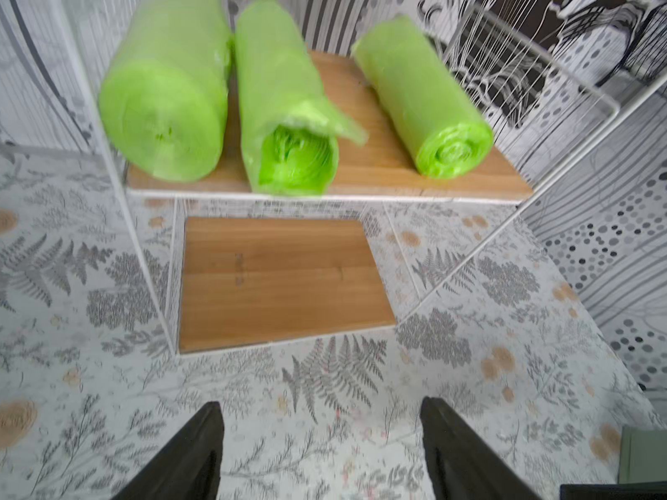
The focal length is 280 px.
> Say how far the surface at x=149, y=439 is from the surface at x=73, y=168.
~0.382 metres
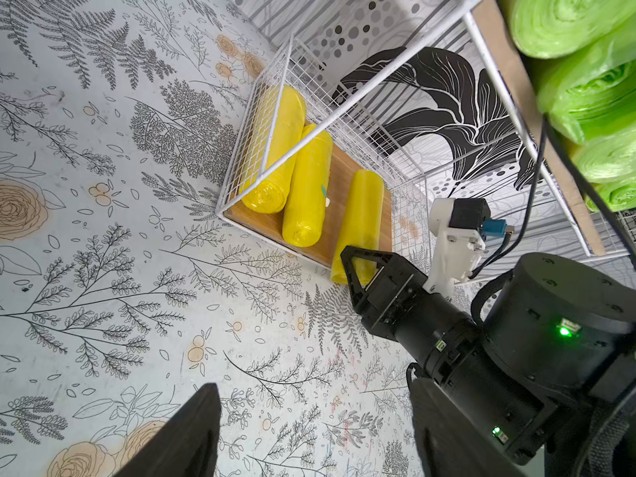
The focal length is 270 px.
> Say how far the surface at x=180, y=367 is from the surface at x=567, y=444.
~0.264 metres
